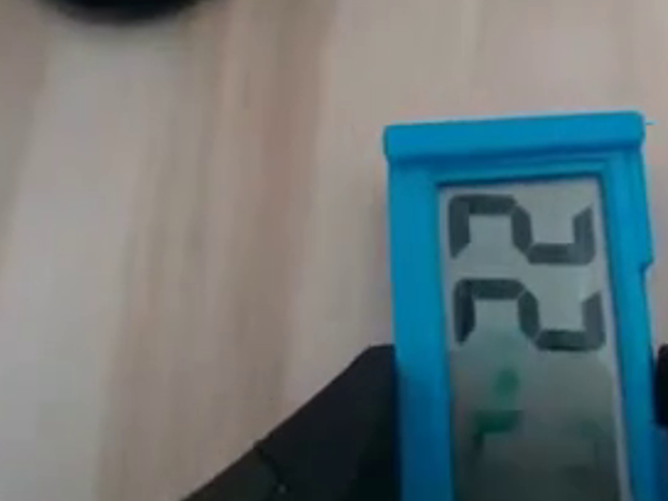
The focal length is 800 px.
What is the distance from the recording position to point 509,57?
122 millimetres

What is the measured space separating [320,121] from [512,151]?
3.5cm

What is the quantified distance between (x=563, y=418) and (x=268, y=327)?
0.148 ft

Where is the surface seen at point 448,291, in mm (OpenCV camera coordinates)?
(15, 5, 103)

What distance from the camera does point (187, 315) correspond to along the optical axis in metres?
0.12

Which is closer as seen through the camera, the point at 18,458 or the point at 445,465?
the point at 445,465

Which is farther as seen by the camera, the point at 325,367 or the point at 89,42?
the point at 89,42

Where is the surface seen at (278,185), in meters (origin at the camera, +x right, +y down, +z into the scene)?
(-0.008, -0.010, 0.125)

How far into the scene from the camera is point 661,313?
108 mm

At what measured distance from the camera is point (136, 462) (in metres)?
0.12

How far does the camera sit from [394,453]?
8.8 centimetres

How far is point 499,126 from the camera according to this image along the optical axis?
0.10 meters

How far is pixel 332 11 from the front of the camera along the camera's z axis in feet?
0.43

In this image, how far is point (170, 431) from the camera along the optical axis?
119mm

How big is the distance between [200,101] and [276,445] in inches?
2.75

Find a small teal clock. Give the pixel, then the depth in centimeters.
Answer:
(539,364), 9.9 centimeters

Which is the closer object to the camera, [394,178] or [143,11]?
[394,178]

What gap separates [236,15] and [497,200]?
5.6 cm
